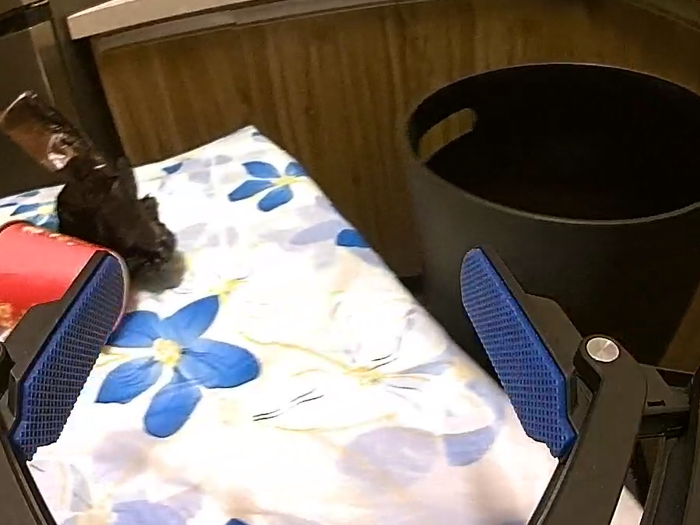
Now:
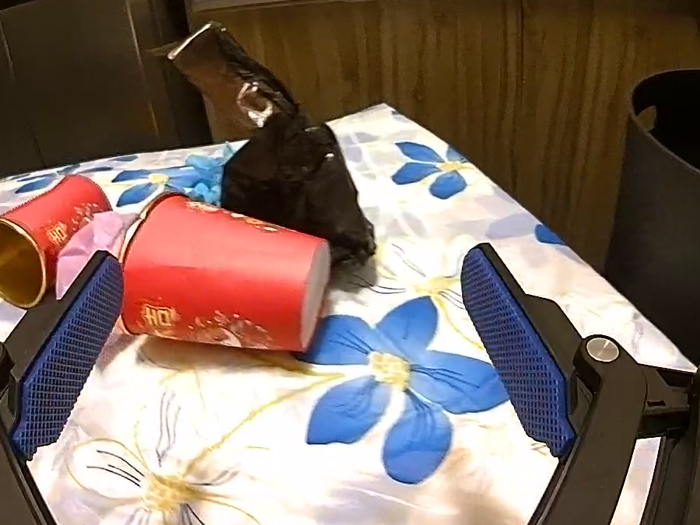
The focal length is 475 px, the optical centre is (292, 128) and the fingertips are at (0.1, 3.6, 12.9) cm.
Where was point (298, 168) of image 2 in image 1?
[96, 196]
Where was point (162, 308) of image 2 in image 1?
[3, 304]
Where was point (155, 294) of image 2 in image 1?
out of view
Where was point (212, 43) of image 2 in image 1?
[25, 108]
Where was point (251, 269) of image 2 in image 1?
[58, 274]
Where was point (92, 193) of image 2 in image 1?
out of view
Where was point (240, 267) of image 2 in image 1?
[51, 273]
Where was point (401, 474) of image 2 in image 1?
[154, 429]
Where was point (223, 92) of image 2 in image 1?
[37, 143]
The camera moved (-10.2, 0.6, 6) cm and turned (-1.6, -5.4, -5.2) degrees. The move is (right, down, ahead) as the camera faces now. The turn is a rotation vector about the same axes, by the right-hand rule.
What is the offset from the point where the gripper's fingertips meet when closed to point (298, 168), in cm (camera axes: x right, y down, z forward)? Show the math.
In image 1: (96, 196)
Lens distortion: too large to triangulate
Depth by eye ≈ 22.7 cm
Right of the camera = (x - centre x) × depth / focal length = (298 - 292) × 22.7 / 475 = 0.3 cm
Down from the camera = (y - centre y) × depth / focal length = (168 - 128) × 22.7 / 475 = 1.9 cm
From the fingertips = (right, down, depth) - fingertips = (0.3, 1.9, 22.7) - (0.1, 3.6, 12.9) = (0.2, -1.7, 9.8) cm
Between the fingers? no
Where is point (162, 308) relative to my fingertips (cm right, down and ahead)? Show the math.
In image 1: (3, 304)
Lens distortion: too large to triangulate
Depth by eye ≈ 18.6 cm
Right of the camera ≈ -5.5 cm
Down from the camera ≈ 7.6 cm
From the fingertips = (right, down, depth) - fingertips = (-5.5, 7.6, 18.6) - (0.1, 3.6, 12.9) = (-5.6, 4.0, 5.7) cm
Between the fingers? no
